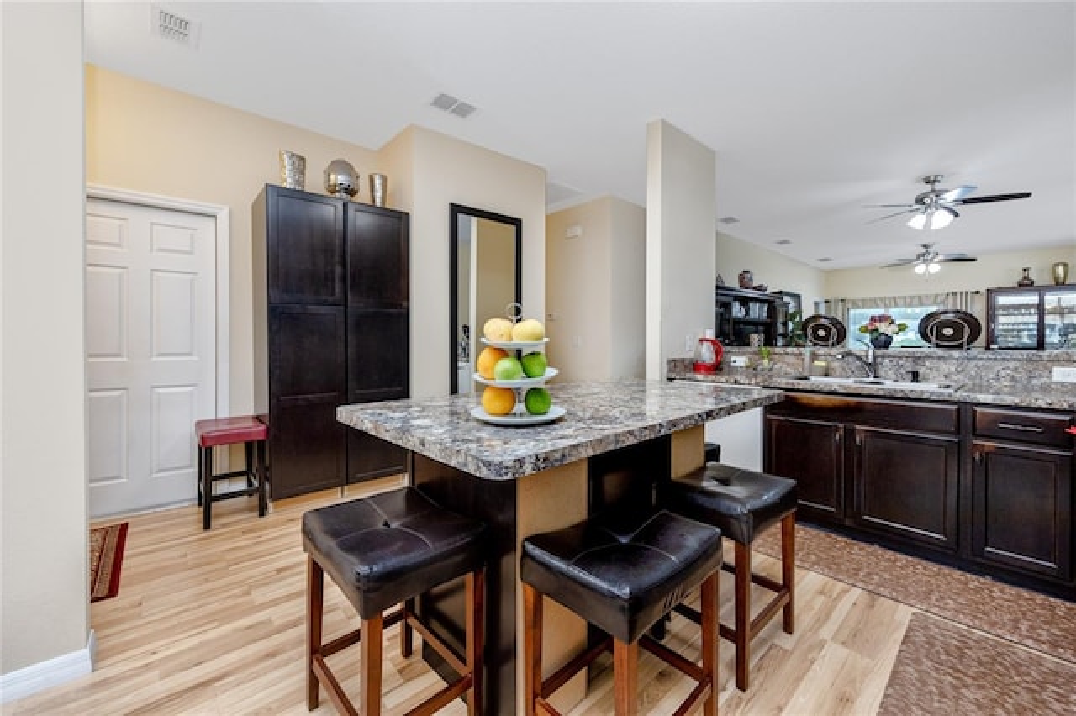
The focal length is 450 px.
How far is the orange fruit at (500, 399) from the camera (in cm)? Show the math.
Edge pixels: (480, 401), (516, 401)
Actual span ≈ 10.1 cm
Apparent span = 516 - 480 = 36 px
Depth = focal length · actual span / apparent span = 450 · 10.1 / 36 = 126.2 cm
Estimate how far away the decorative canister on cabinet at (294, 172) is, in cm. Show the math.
Edge pixels: (292, 151), (292, 189)
Actual span ≈ 25.9 cm
Apparent span = 189 - 151 = 38 px
Depth = focal length · actual span / apparent span = 450 · 25.9 / 38 = 306.7 cm
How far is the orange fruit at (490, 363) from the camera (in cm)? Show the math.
Edge pixels: (503, 349), (483, 378)
Actual span ≈ 9.9 cm
Apparent span = √((503 - 483)² + (378 - 349)²) = 35 px
Depth = focal length · actual span / apparent span = 450 · 9.9 / 35 = 127.3 cm
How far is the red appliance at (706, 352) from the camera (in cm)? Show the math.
Edge pixels: (712, 330), (706, 374)
Actual span ≈ 34.2 cm
Apparent span = √((712 - 706)² + (374 - 330)²) = 44 px
Depth = focal length · actual span / apparent span = 450 · 34.2 / 44 = 349.8 cm
